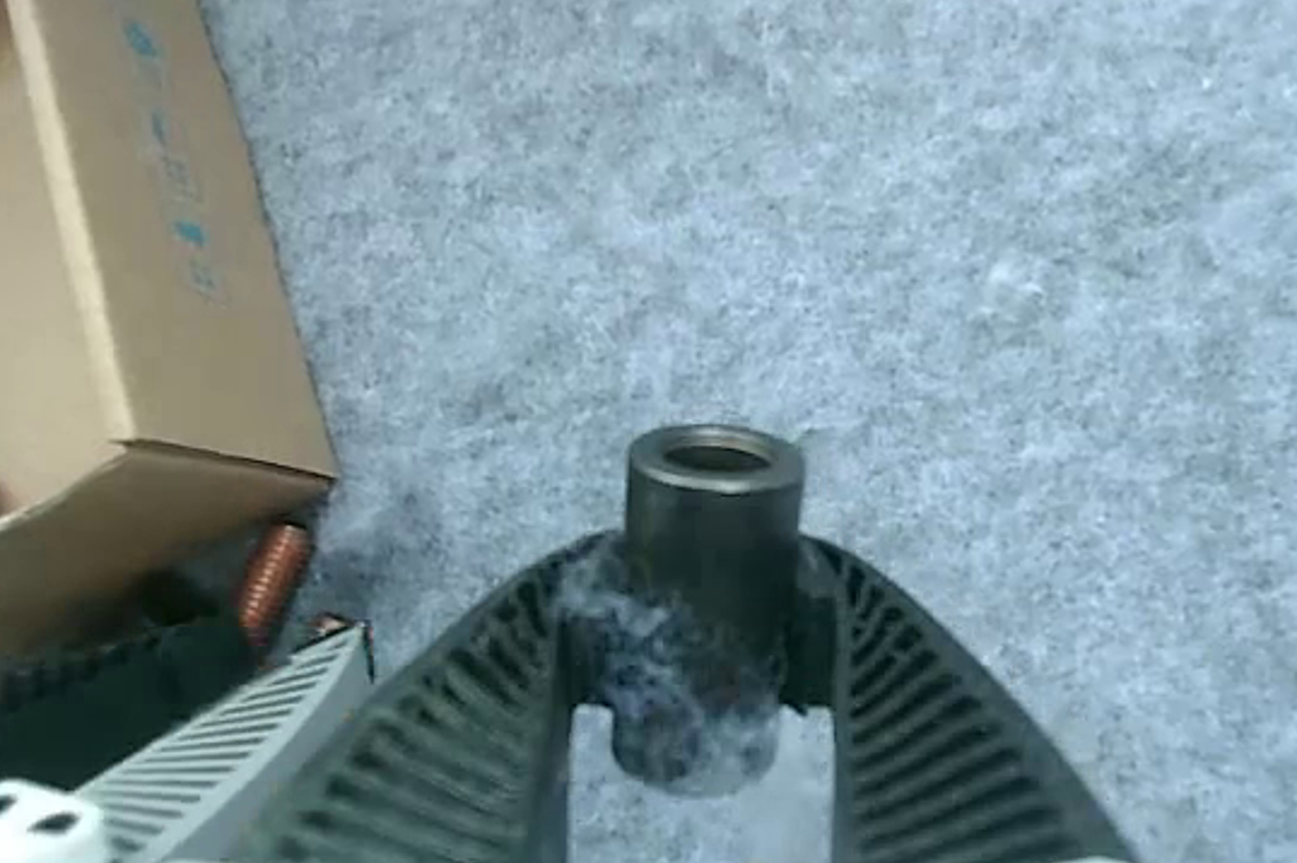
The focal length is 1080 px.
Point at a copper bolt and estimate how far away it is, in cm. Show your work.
Location: (283, 555)
Edges: (246, 632), (297, 526)
Size in the image = √((297 − 246)² + (632 − 526)²) = 118 px
Physical size ≈ 2.1 cm
Distance from the camera = focal length × physical size ÷ size in the image = 1080 × 2.1 ÷ 118 = 19.2 cm
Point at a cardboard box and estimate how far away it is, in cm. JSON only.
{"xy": [143, 403], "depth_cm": 16.4}
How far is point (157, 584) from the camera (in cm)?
20.5
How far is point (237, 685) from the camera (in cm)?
19.2
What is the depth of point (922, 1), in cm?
19.9
